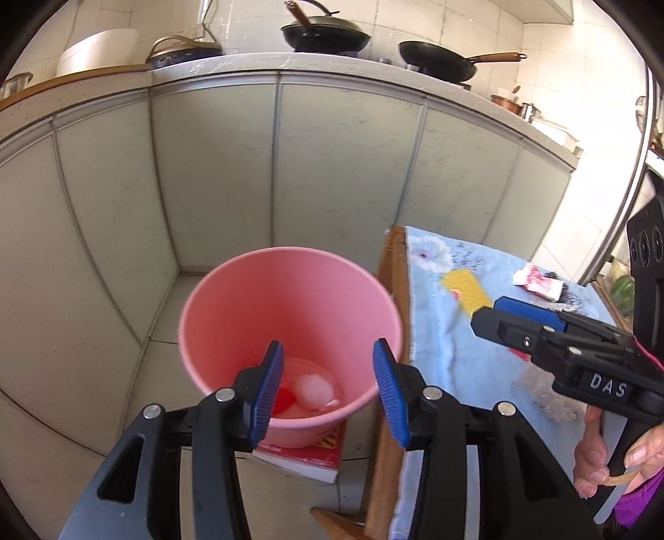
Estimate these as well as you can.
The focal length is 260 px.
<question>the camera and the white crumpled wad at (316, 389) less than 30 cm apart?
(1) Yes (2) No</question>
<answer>(2) No</answer>
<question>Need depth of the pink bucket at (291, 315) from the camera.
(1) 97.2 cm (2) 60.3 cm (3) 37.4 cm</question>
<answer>(3) 37.4 cm</answer>
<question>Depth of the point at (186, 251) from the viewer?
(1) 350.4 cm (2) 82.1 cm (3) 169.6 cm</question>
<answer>(2) 82.1 cm</answer>
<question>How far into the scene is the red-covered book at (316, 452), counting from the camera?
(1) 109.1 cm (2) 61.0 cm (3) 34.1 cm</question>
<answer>(3) 34.1 cm</answer>
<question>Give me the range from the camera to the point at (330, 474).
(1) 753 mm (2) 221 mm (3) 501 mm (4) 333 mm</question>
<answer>(4) 333 mm</answer>
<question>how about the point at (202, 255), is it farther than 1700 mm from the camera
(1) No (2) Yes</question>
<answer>(1) No</answer>
